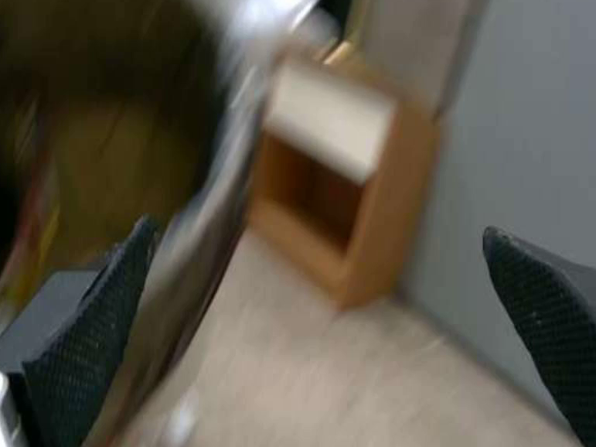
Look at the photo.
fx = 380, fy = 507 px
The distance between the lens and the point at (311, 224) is 116.3 cm.
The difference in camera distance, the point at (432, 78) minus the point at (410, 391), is 32.7 cm.
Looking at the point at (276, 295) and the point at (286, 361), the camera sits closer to the point at (286, 361).
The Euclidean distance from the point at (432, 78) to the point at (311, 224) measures 46.8 cm.
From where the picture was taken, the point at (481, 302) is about 101.5 cm away.
